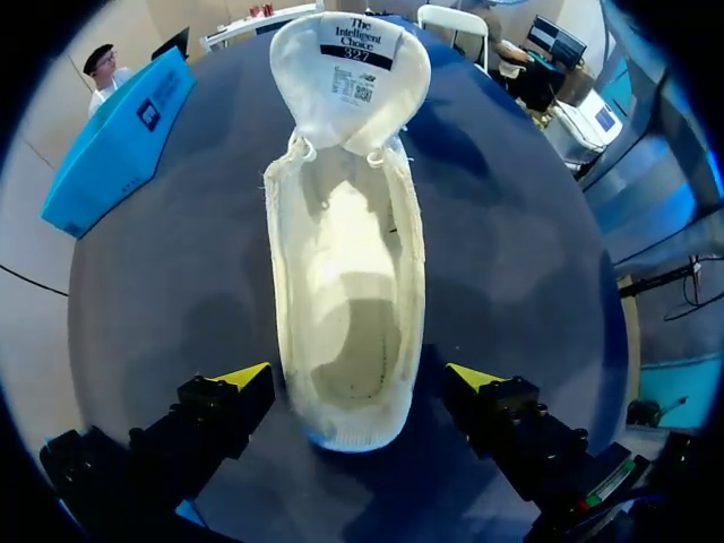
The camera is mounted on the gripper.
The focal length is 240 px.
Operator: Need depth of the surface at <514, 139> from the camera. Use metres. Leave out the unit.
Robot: 0.251
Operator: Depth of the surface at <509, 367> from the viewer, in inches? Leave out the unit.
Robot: 7.0
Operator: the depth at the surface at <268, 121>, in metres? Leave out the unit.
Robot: 0.259
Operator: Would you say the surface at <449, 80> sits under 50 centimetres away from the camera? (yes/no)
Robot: yes
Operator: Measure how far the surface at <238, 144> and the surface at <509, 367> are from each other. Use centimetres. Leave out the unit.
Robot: 40.1
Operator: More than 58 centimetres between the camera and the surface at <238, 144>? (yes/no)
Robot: no
